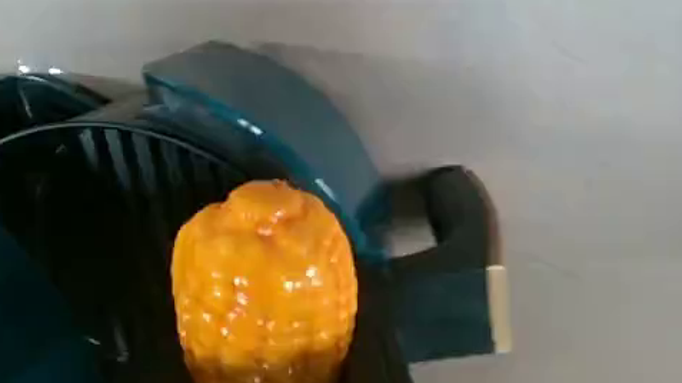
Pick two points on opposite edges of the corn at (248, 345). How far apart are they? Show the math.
True size ≈ 3.7 cm
Endpoints: (180, 345), (349, 345)
Size in pixels = 349 − 180 = 169 px
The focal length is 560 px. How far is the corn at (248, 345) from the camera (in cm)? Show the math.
Depth = focal length × true size ÷ size in pixels = 560 × 3.7 ÷ 169 = 12.3 cm
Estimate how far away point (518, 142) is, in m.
0.291
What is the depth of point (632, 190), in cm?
28.9
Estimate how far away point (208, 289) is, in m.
0.115
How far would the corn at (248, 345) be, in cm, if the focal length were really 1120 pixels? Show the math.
Depth = focal length × true size ÷ size in pixels = 1120 × 3.7 ÷ 169 = 24.5 cm
